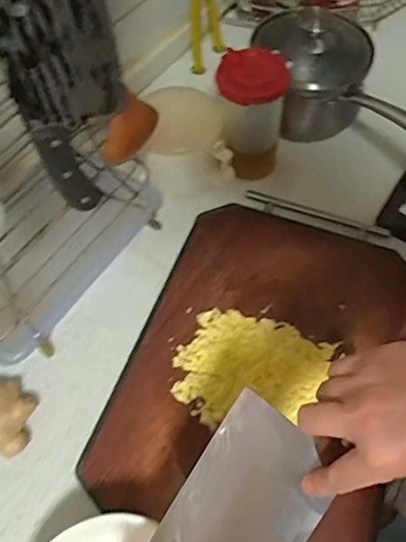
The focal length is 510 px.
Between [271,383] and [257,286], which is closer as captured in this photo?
[271,383]

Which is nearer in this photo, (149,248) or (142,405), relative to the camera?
(142,405)

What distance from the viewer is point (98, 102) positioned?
448 mm

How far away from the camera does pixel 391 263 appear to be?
0.628 m

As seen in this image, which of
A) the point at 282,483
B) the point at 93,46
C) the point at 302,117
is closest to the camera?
the point at 282,483

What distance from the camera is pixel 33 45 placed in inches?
15.07

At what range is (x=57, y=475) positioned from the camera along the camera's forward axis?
56.1 centimetres

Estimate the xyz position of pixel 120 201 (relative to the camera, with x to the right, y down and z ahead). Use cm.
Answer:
(-10.4, -9.0, 65.9)

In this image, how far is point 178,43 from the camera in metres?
0.804

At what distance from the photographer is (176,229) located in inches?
27.44

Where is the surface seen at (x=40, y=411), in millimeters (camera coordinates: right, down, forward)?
(-174, 150, 595)

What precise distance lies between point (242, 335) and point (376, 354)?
0.271m

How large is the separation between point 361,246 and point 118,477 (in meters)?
0.380

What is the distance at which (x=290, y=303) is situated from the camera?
1.998 feet

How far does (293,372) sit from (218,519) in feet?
0.666

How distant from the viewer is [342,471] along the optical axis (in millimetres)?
313

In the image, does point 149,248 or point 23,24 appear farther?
point 149,248

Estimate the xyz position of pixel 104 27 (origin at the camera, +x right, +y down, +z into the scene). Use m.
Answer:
(-0.080, -0.197, 0.405)

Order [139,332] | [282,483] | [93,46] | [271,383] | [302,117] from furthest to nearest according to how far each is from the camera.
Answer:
[302,117], [139,332], [271,383], [93,46], [282,483]

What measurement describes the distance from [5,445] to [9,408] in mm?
35

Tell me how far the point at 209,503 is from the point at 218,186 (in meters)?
0.414

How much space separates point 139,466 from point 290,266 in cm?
27.7

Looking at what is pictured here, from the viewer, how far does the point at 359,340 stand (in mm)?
580
